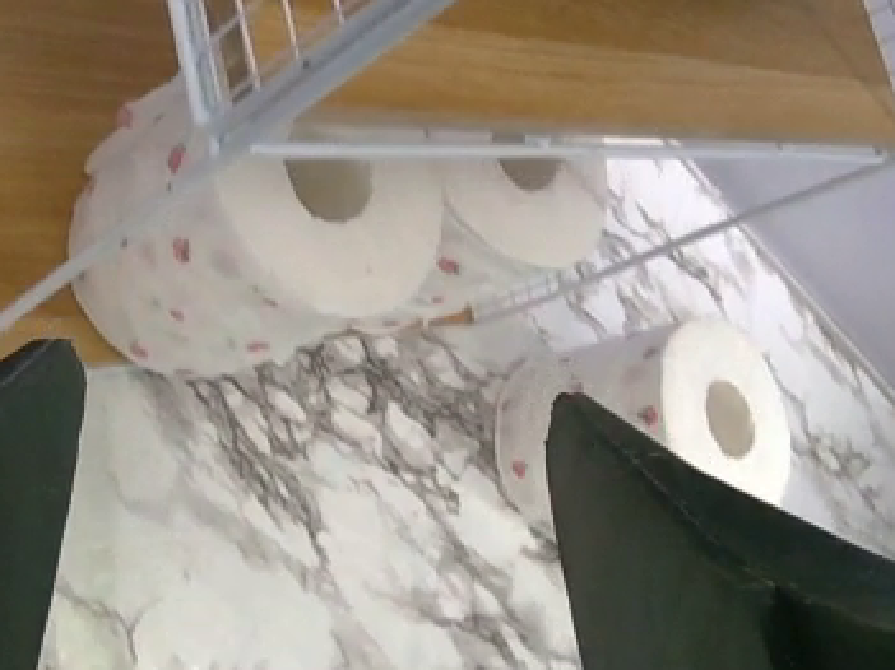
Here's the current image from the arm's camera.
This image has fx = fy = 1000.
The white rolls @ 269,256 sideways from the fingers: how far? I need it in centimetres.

2.0 cm left

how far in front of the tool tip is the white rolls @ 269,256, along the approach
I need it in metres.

0.145 m

